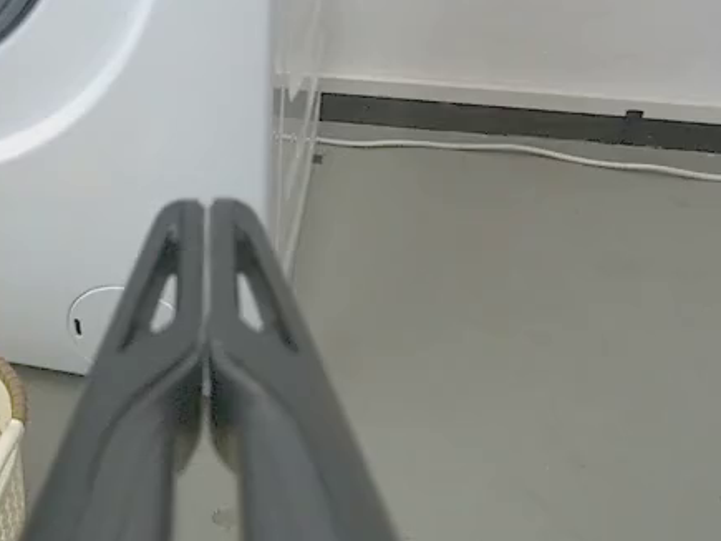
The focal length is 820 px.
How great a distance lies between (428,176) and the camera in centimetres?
105.3

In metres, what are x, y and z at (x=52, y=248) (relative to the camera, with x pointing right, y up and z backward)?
(-0.239, 0.016, -0.606)

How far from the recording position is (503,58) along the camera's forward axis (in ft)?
3.48

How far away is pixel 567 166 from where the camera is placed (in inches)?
42.98

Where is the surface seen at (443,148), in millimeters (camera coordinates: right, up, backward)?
(105, 162, -1105)

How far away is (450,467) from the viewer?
723 mm

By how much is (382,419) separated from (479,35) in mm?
530

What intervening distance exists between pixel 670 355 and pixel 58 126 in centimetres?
60.8

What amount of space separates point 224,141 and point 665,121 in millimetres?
738

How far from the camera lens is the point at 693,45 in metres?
1.04

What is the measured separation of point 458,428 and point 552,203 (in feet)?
1.23

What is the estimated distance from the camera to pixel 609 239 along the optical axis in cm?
98.1

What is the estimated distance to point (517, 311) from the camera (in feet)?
2.88

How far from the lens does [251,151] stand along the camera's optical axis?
539 millimetres

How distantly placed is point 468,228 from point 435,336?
0.18 meters

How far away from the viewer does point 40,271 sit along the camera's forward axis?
2.047 ft

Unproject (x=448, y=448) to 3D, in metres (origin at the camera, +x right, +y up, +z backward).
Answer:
(0.069, -0.148, -0.736)
